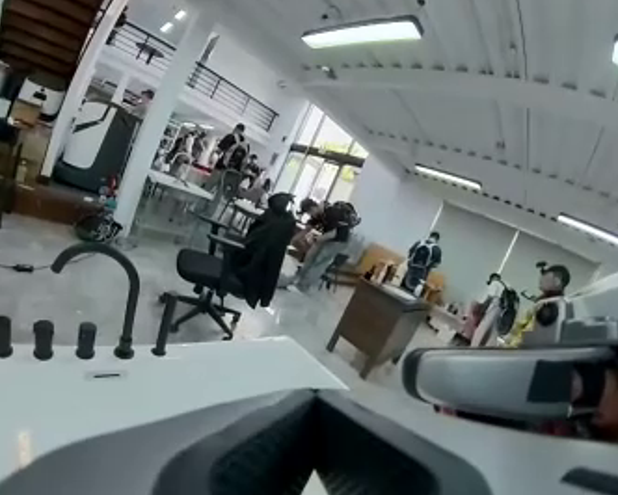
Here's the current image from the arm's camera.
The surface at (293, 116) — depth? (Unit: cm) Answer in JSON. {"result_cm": 443.4}
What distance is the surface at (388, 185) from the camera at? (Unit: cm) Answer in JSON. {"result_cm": 465.5}
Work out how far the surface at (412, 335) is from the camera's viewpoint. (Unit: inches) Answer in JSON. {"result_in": 99.9}
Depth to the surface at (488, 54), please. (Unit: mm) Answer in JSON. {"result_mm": 1773}
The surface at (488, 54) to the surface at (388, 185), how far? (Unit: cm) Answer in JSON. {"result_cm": 292.2}
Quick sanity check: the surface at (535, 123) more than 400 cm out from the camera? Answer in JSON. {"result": false}
